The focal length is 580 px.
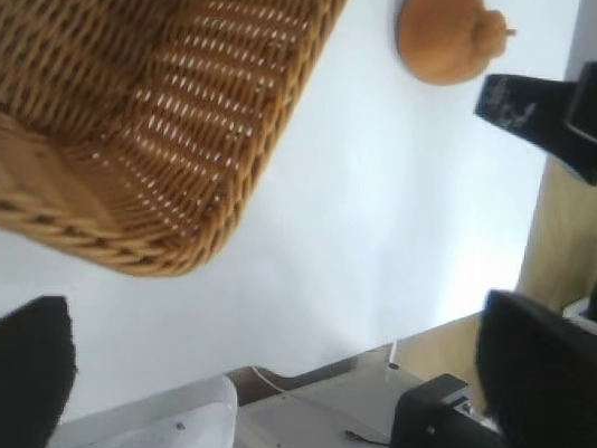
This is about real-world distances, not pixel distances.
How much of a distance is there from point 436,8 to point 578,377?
1.243ft

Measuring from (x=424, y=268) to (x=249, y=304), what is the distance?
217 mm

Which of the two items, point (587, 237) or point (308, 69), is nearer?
point (308, 69)

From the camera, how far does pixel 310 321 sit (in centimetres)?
46.0

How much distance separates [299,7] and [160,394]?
254mm

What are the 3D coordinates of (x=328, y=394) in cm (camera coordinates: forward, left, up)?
(164.8, -8.3, -48.3)

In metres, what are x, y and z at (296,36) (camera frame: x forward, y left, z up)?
(0.253, 0.001, 0.083)

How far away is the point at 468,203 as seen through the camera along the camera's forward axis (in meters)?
0.584

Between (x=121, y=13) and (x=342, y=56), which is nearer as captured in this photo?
(x=121, y=13)

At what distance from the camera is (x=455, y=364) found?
2.439 m

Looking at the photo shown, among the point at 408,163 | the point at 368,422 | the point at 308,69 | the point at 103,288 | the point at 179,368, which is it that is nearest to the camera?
the point at 308,69

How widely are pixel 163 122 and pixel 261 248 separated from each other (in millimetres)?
148

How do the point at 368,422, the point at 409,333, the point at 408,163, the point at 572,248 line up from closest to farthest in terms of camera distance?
1. the point at 408,163
2. the point at 409,333
3. the point at 368,422
4. the point at 572,248

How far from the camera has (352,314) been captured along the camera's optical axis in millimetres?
498

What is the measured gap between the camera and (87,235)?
0.201 metres

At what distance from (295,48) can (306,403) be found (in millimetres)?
1425

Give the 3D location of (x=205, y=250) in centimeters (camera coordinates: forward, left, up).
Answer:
(23.9, 3.9, -1.1)

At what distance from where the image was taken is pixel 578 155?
0.279 meters

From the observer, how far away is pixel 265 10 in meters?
0.265

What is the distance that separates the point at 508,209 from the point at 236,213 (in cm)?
47.5

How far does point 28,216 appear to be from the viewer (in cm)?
18.4

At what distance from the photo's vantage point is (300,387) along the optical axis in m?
1.666

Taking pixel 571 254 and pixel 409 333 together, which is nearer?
pixel 409 333
